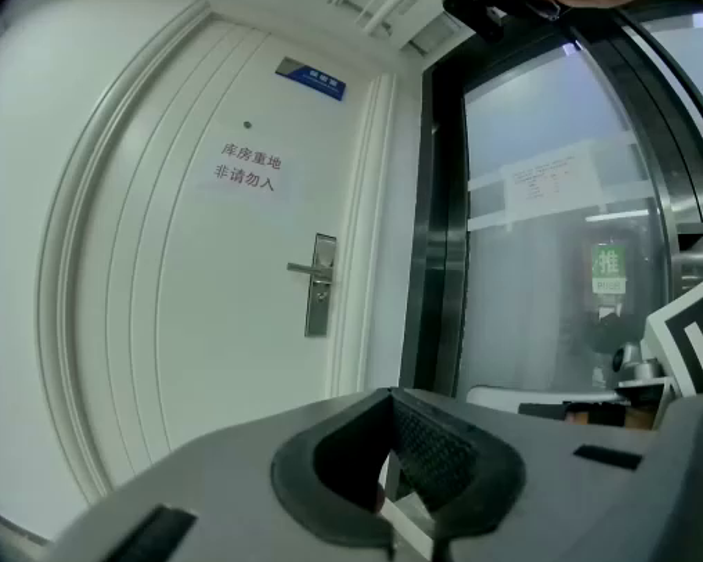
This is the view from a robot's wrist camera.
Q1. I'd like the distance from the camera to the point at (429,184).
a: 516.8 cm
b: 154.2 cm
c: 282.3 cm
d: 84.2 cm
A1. d

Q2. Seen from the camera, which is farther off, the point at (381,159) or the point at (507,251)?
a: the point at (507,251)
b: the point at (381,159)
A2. b

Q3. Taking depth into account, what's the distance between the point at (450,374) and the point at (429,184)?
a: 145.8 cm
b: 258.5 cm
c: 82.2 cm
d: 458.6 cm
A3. c

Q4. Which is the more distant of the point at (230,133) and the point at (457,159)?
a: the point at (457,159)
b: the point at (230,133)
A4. a

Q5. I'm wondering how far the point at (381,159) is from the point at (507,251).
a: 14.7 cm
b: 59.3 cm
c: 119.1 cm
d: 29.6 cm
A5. b

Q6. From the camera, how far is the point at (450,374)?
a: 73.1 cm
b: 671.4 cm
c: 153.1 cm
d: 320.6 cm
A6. a

